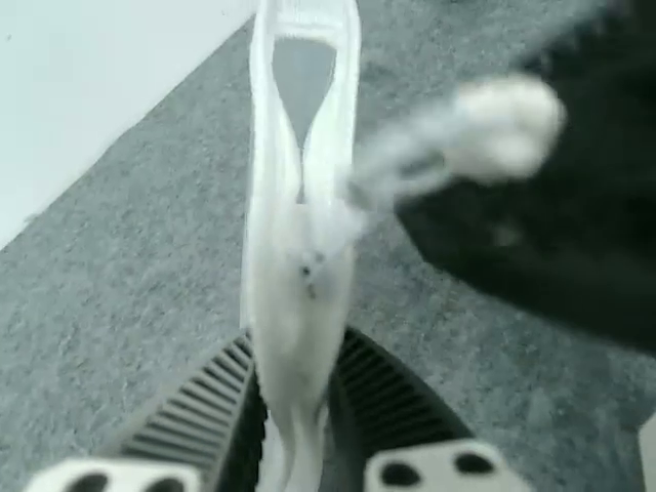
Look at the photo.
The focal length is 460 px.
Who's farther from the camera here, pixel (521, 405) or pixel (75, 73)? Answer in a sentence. Pixel (75, 73) is more distant.
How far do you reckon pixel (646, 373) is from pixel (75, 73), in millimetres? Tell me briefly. Estimated: 463 millimetres.
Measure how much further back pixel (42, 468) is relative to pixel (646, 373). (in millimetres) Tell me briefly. About 60 millimetres further away.
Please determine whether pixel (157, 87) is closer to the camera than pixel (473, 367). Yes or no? No
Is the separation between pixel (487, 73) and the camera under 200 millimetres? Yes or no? No
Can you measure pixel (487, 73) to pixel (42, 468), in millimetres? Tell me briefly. Around 380 millimetres.
